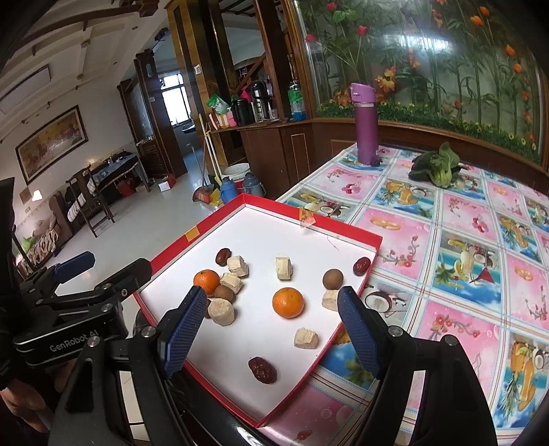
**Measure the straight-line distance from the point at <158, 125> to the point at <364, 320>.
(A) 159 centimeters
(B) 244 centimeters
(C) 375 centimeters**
(C) 375 centimeters

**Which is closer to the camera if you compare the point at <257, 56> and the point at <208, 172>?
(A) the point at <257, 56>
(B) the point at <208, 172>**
(B) the point at <208, 172>

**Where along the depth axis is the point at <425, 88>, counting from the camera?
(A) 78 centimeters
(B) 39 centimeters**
(A) 78 centimeters

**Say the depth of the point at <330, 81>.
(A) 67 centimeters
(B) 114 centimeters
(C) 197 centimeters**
(B) 114 centimeters

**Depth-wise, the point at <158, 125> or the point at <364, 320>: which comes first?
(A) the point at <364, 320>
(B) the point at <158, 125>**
(A) the point at <364, 320>

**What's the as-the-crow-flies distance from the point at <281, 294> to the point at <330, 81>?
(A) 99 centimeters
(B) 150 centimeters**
(B) 150 centimeters

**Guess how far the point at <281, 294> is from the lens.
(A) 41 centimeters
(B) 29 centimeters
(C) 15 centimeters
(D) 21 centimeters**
(D) 21 centimeters

